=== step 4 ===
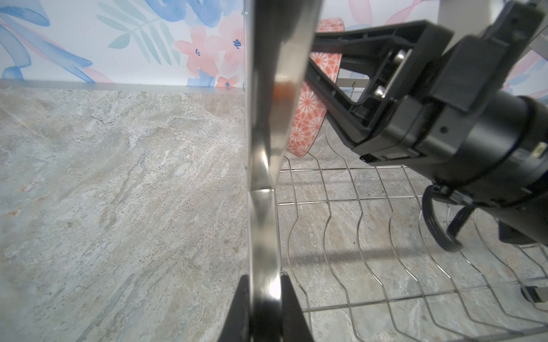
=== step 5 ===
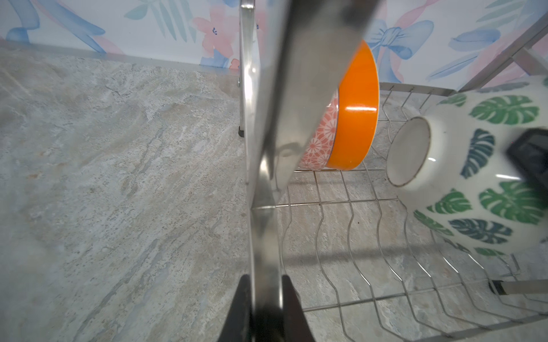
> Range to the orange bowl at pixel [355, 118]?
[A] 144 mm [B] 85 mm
[A] 144 mm
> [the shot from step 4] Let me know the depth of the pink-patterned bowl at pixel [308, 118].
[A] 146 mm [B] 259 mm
[A] 146 mm
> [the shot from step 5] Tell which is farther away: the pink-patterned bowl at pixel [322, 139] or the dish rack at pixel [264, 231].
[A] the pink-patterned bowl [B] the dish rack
[A] the pink-patterned bowl
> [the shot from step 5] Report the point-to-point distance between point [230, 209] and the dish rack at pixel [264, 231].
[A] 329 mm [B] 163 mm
[B] 163 mm
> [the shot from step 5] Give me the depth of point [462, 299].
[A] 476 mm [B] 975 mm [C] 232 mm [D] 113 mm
[C] 232 mm
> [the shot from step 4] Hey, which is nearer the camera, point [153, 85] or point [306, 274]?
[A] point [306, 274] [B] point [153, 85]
[A] point [306, 274]
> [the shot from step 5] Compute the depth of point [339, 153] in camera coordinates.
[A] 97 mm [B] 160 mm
[B] 160 mm
